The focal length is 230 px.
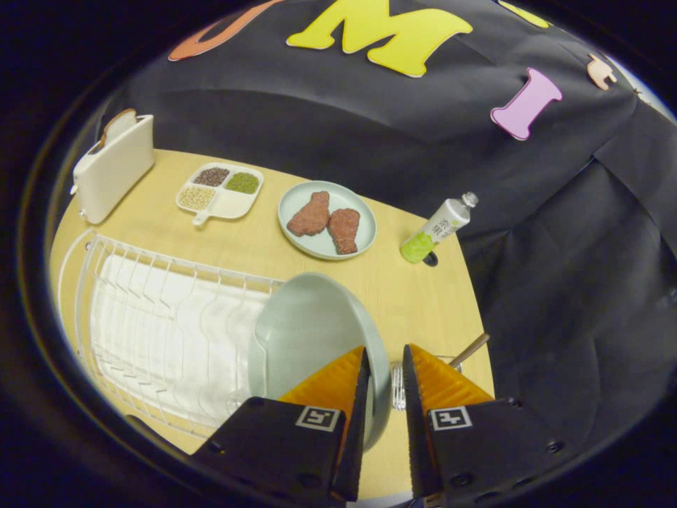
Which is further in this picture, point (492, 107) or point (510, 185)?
point (510, 185)

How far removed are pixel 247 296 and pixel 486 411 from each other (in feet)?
1.083

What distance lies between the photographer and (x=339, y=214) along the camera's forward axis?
0.460 meters

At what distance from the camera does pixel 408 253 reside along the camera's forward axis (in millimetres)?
452

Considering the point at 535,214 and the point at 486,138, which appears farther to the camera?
the point at 535,214

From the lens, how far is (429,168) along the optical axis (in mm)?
554

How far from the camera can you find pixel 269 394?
217mm

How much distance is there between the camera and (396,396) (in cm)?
26.1

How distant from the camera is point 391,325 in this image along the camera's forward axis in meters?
0.371

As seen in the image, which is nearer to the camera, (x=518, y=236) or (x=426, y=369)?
(x=426, y=369)

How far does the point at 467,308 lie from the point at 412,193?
0.411 meters

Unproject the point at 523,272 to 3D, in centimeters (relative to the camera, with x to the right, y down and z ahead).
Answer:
(67.4, 7.7, 63.1)

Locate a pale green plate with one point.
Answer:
(310, 331)

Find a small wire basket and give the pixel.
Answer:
(398, 384)

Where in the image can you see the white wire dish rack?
(163, 331)

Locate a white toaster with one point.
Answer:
[114, 166]

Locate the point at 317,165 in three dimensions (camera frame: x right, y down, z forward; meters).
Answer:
(-0.066, -0.269, 0.567)

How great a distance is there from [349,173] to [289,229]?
29.1cm

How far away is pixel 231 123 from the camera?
0.428m

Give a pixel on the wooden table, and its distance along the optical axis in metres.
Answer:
(417, 295), 0.426 metres

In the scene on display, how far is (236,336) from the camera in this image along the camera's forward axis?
11.01 inches

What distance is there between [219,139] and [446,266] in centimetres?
70.8

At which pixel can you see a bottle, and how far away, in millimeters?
[439,228], 376 millimeters
